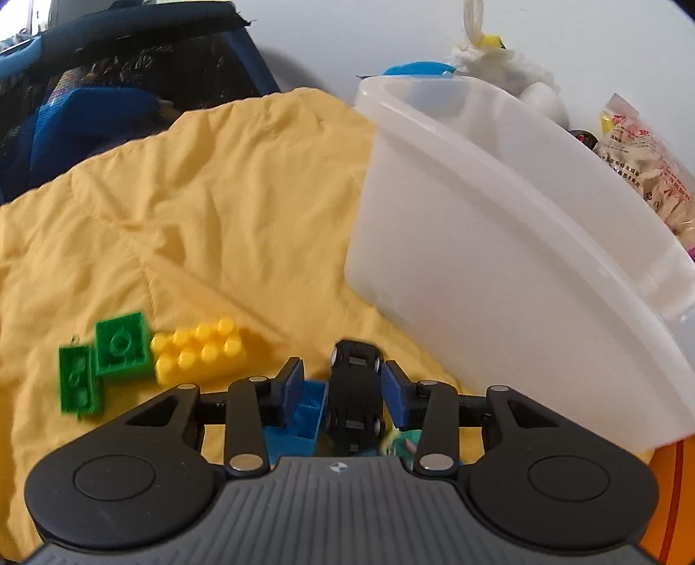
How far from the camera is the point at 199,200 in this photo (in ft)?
0.756

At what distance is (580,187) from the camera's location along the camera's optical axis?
19.7cm

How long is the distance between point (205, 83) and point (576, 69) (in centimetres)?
89.0

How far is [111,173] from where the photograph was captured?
0.222 m

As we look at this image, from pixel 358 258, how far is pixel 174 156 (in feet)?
0.651

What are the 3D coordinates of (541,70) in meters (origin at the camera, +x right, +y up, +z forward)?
(0.308, 0.348, 0.347)

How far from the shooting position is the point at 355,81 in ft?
2.183

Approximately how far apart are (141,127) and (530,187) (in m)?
0.728

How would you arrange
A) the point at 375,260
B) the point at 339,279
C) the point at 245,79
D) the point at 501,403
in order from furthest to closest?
the point at 245,79 > the point at 339,279 > the point at 375,260 > the point at 501,403

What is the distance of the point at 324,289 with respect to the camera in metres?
0.216

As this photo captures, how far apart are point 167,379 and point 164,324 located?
41 millimetres

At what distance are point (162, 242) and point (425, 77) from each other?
197 mm

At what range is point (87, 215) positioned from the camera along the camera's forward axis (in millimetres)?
190

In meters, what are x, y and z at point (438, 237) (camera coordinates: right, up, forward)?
(0.045, 0.026, 0.147)

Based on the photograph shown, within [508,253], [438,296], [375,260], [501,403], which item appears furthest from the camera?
[375,260]

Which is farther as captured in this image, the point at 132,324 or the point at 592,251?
the point at 132,324

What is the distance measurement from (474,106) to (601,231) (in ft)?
0.475

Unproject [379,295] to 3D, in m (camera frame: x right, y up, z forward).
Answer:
(0.023, -0.002, 0.205)

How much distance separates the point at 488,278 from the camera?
13.8 cm

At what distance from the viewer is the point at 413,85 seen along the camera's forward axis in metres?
0.145

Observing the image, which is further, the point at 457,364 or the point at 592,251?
the point at 457,364

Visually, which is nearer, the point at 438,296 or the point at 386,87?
the point at 386,87

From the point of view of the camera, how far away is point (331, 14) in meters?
0.577
